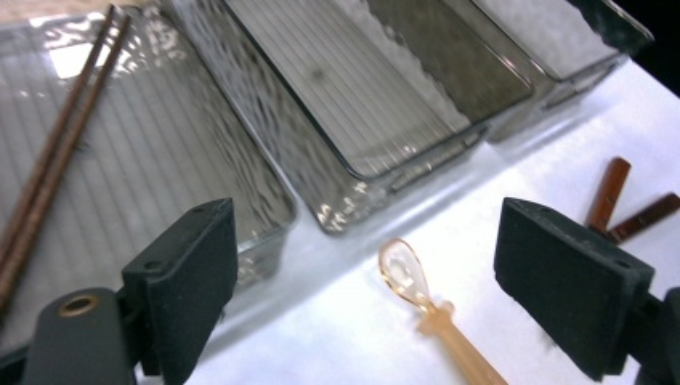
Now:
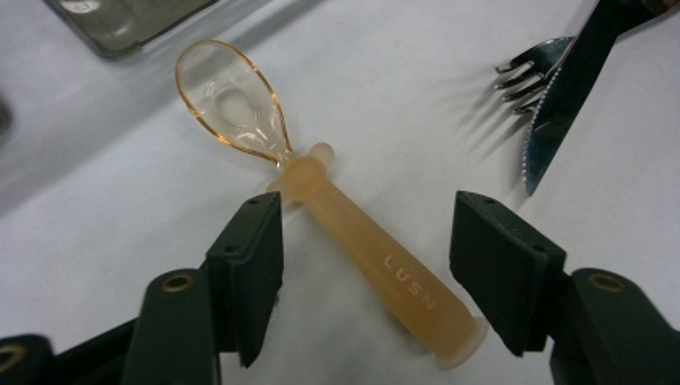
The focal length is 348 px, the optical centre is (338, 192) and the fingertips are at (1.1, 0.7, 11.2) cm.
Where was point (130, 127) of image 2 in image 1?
[339, 275]
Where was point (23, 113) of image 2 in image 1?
[285, 259]
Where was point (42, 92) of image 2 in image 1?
[294, 248]
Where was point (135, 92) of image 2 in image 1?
[342, 254]
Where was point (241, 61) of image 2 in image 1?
[401, 244]
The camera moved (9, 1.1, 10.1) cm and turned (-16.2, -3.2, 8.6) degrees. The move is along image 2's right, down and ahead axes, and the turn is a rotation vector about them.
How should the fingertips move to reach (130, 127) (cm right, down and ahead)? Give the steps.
Same point in image 1: (339, 275)
Lens distortion: small
Corrected for the turn = (339, 275) rotated by (16.2, 3.2, -8.6) degrees = (363, 173)
Parallax in x = 363 - 130 = 233 px
Pixels from centre = 363 - 338 = 25 px
Depth = (focal length * move right - pixels from centre * move ahead) / parallax = (348 * 9 - 25 * 10.1) / 233 = (3132 - 252.5) / 233 = 2879.5 / 233 = 12.4 cm
Right of the camera = (x - centre x) * depth / focal length = (130 - 338) * 12.4 / 348 = -7.4 cm
Down from the camera = (y - centre y) * depth / focal length = (127 - 192) * 12.4 / 348 = -2.3 cm
Offset = (right, down, depth) - fingertips = (-7.4, -2.3, 12.4) - (1.1, 0.7, 11.2) = (-8.5, -3.0, 1.2) cm
If I closed now, would that point be between the fingertips? no
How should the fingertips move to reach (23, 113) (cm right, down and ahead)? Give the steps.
Same point in image 1: (285, 259)
Lens distortion: small
Corrected for the turn = (285, 259) rotated by (16.2, 3.2, -8.6) degrees = (309, 165)
Parallax in x = 309 - 23 = 286 px
Pixels from centre = 309 - 338 = -29 px
Depth = (focal length * move right - pixels from centre * move ahead) / parallax = (348 * 9 - (-29) * 10.1) / 286 = (3132 - (-292.9)) / 286 = 3424.9 / 286 = 12.0 cm
Right of the camera ~ -11.0 cm
Down from the camera ~ -2.8 cm
Offset = (right, down, depth) - fingertips = (-11.0, -2.8, 12.0) - (1.1, 0.7, 11.2) = (-12.1, -3.5, 0.8) cm
If I closed now, would that point be between the fingertips? no
